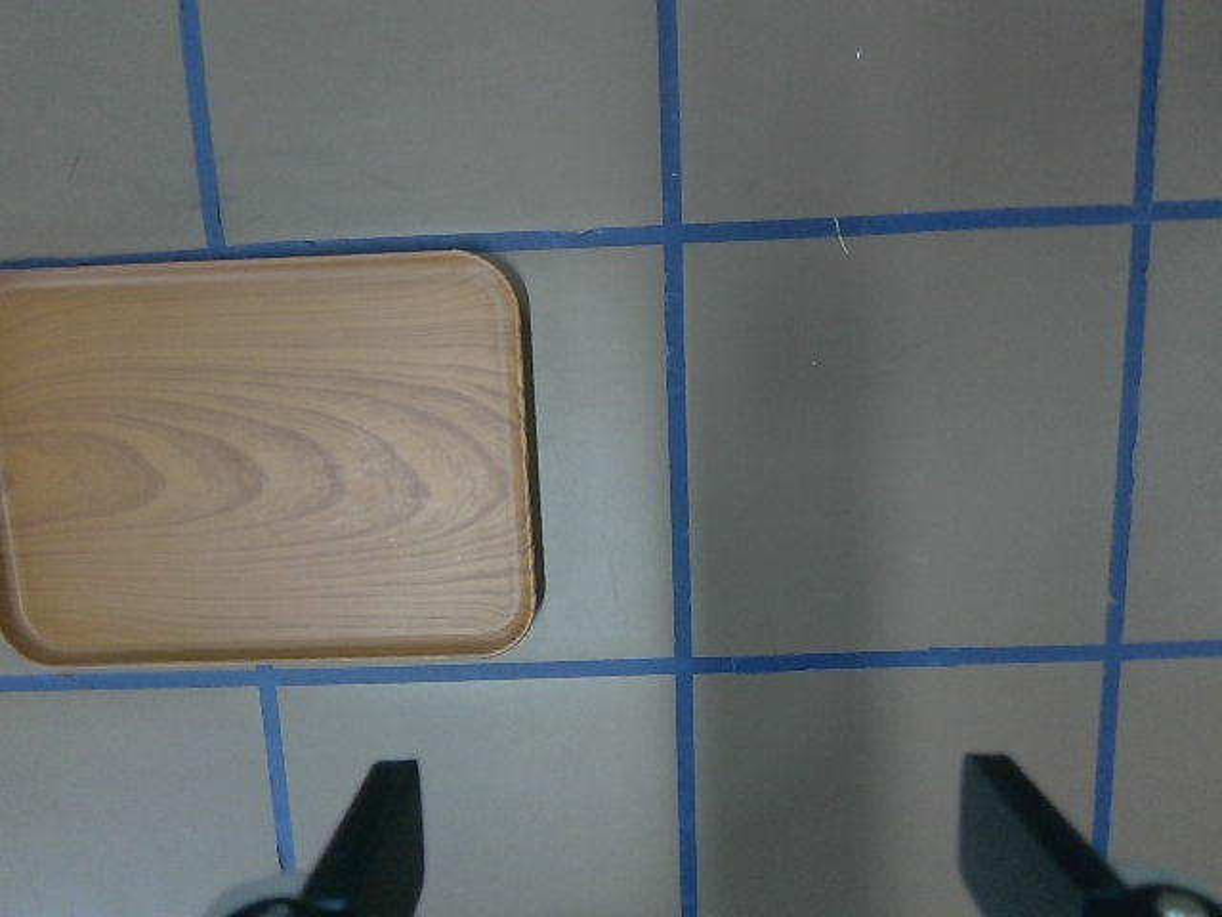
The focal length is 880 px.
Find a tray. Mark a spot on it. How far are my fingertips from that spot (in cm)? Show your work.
Where the fingertips would meet: pixel (684, 778), depth ≈ 16.0 cm
Tray: pixel (264, 459), depth ≈ 49.0 cm
Forward = object depth - fingertip depth = 49.0 - 16.0 = 33.0 cm
Right of the fingertips ≈ -20.9 cm
Down from the fingertips ≈ -5.7 cm
Straight-line distance = √(forward² + right² + down²) = √(33.0² + (-20.9)² + (-5.7)²) = 39.5 cm
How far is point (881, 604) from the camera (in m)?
0.50
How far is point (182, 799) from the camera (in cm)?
53.1
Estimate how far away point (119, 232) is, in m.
0.47
